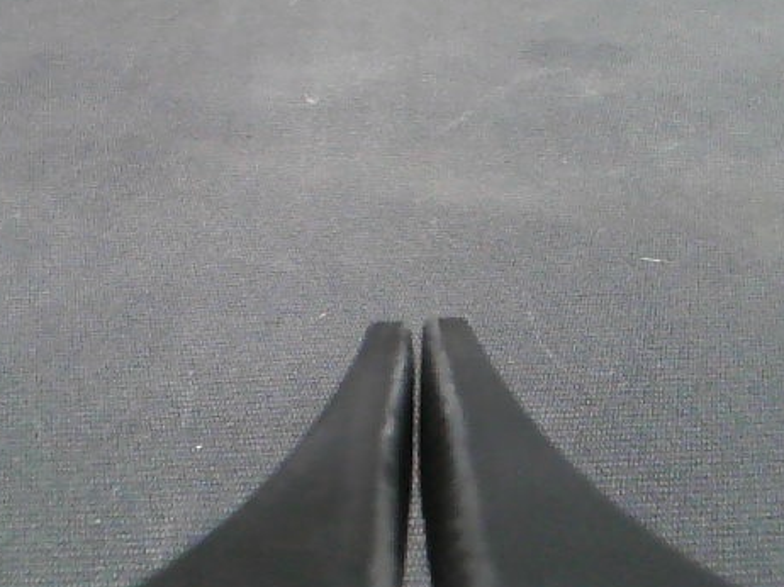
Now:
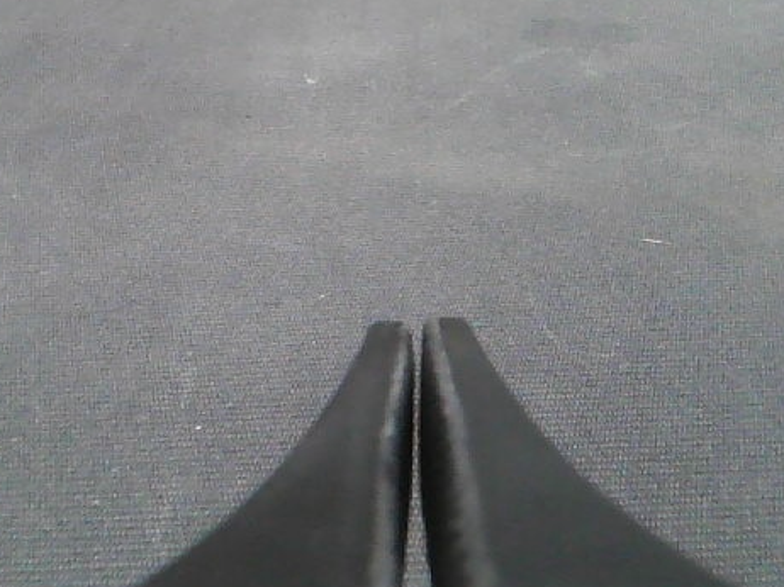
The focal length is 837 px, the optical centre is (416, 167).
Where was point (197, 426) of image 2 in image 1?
[198, 445]
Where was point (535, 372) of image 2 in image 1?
[534, 391]
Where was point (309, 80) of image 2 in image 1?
[310, 100]
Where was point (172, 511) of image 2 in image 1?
[173, 530]
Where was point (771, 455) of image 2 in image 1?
[769, 474]
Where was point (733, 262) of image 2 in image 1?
[731, 280]
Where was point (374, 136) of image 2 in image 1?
[374, 155]
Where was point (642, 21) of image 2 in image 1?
[639, 41]
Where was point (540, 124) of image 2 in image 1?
[539, 144]
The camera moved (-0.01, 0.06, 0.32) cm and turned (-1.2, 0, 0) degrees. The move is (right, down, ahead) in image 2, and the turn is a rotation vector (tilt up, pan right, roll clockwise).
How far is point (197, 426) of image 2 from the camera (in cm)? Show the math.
Same point in image 1: (198, 445)
Lens distortion: small
With the camera's turn undone = (198, 445) rotated by (1.2, 0, 0) degrees = (199, 426)
Parallax in x = 199 - 197 = 2 px, too small to triangulate
Depth by eye ≈ 28.0 cm
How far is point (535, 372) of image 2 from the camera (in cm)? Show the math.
Same point in image 1: (534, 391)
Lens distortion: small
With the camera's turn undone = (534, 391) rotated by (1.2, 0, 0) degrees = (533, 372)
Parallax in x = 533 - 535 = -2 px, too small to triangulate
Depth by eye ≈ 29.7 cm
